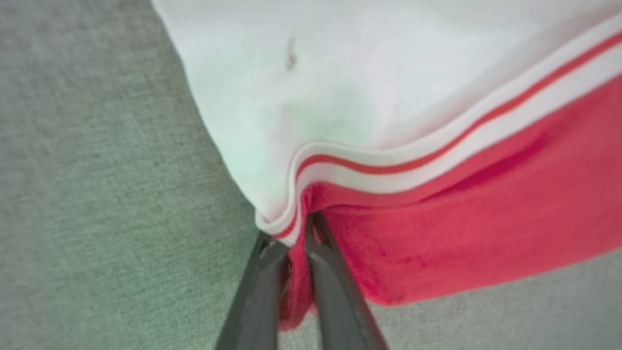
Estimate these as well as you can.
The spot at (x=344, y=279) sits 0.063 m from the camera.
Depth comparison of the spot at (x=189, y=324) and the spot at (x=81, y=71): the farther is the spot at (x=189, y=324).
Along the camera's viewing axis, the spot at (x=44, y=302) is 0.071 m out.
